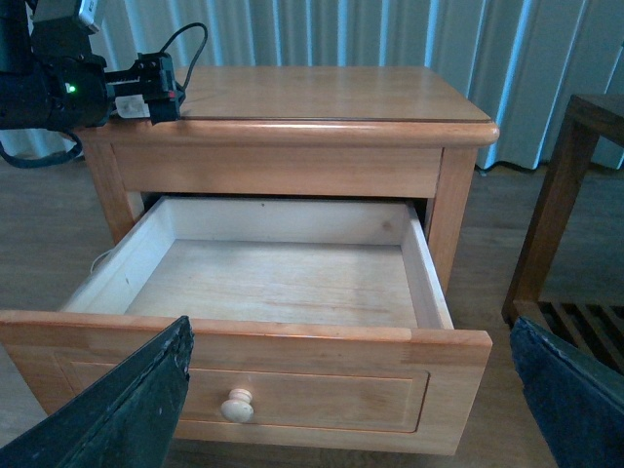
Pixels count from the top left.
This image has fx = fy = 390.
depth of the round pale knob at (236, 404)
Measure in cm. That's 29.5 cm.
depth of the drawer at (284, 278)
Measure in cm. That's 49.2 cm.
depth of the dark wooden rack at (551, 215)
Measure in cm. That's 68.9 cm.
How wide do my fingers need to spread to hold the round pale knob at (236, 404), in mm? I'd estimate 23 mm.
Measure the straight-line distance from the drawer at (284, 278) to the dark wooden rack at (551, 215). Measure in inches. roughly 20.1 in
